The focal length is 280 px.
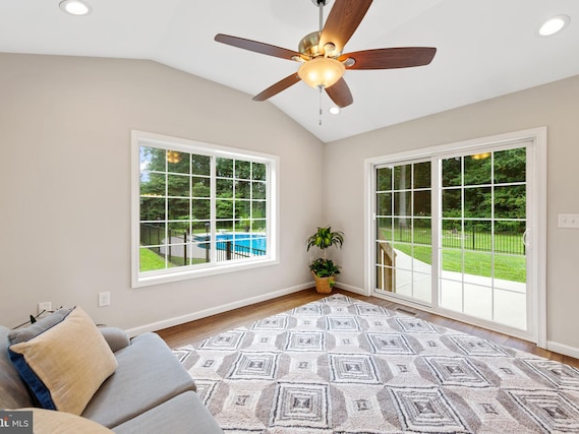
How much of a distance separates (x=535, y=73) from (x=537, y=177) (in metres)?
0.93

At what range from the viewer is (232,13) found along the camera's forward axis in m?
2.26

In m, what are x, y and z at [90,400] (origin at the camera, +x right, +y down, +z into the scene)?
(-0.92, 0.84, 1.28)

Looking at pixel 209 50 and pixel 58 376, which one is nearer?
pixel 58 376

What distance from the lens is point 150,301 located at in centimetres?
296

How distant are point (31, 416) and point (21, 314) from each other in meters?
2.22

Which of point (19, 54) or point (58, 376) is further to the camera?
point (19, 54)

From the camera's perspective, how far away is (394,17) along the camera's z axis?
2.28 meters

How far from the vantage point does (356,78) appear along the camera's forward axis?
3.11 meters

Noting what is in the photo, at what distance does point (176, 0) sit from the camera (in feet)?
6.51

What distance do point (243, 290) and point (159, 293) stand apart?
1.08m

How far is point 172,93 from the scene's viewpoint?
3043 mm

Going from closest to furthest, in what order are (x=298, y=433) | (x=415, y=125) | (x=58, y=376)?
(x=58, y=376), (x=298, y=433), (x=415, y=125)

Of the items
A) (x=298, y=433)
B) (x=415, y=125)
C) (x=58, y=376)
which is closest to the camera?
(x=58, y=376)

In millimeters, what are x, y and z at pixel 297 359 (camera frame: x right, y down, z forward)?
(68, 1231, 2426)

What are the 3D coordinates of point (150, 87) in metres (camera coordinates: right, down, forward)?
(-1.44, -1.34, 2.89)

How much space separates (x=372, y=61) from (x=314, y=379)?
7.43 feet

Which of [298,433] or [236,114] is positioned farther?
[236,114]

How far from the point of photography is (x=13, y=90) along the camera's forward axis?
2.27 meters

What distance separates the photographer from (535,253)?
2.72 meters

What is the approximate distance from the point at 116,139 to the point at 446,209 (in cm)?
371

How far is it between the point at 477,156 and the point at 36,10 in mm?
4024

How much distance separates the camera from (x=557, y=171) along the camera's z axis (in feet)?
8.37
